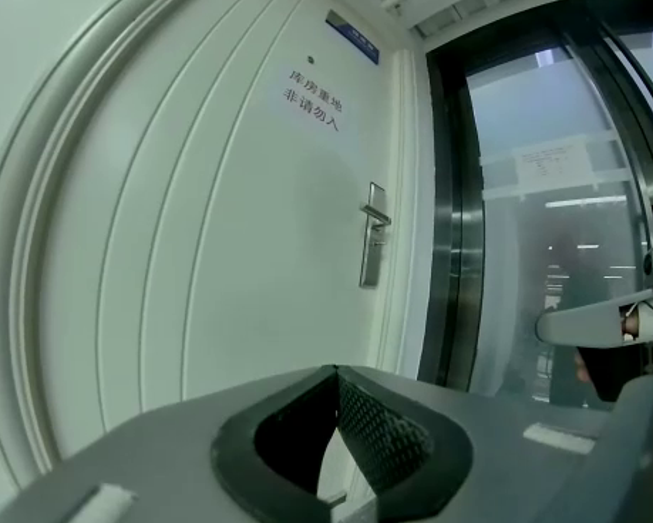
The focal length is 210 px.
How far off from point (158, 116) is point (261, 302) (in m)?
0.425

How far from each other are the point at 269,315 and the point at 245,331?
6.0 centimetres

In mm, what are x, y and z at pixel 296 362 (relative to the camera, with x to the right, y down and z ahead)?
(-72, 238, 477)

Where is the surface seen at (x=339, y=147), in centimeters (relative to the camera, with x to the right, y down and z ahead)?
(3.5, -32.8, 57.5)

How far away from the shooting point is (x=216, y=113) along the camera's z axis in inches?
14.69

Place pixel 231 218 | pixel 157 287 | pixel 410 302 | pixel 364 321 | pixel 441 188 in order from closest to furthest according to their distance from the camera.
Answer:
pixel 157 287 < pixel 231 218 < pixel 364 321 < pixel 410 302 < pixel 441 188

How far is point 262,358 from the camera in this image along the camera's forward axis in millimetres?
429

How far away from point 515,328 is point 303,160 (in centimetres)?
93.3

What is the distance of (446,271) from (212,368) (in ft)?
2.730

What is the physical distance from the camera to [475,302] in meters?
0.764

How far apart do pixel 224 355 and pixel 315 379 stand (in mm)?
372

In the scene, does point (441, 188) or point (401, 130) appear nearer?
point (401, 130)

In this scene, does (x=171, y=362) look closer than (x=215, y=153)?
Yes

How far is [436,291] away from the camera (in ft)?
2.613

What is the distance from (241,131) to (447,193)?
32.78 inches

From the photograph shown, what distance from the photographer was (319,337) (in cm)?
51.9

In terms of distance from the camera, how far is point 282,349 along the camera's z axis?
45.8cm

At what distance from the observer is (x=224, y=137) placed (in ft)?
1.267

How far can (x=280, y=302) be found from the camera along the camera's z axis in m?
0.461

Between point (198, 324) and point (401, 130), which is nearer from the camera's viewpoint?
point (198, 324)

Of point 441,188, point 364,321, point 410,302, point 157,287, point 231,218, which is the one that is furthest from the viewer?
point 441,188

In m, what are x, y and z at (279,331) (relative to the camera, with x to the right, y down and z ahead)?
(-0.104, 0.153, 0.455)

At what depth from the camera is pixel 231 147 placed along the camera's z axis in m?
0.396
